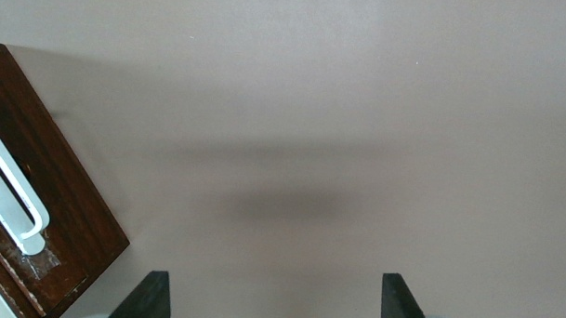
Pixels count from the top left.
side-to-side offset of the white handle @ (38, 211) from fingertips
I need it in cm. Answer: Best guess: 28.2 cm left.
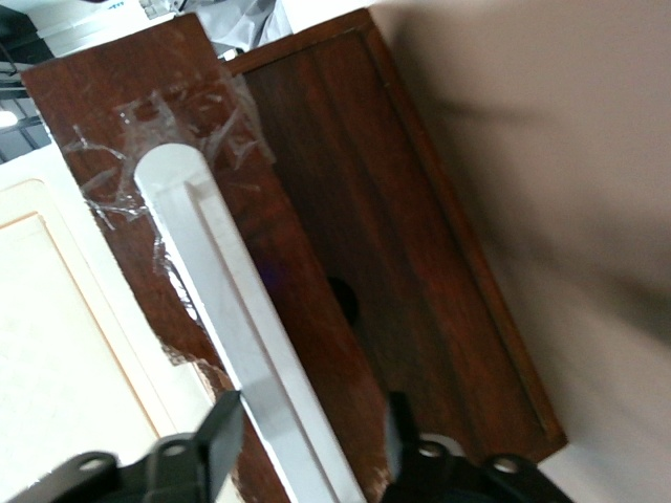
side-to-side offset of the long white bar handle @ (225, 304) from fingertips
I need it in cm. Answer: Best guess: 2.9 cm left.
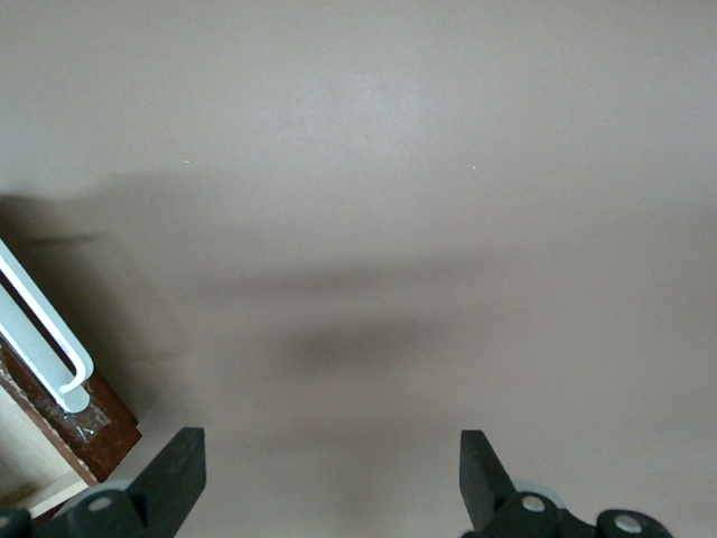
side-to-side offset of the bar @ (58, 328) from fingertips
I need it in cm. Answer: Best guess: 26.5 cm left.
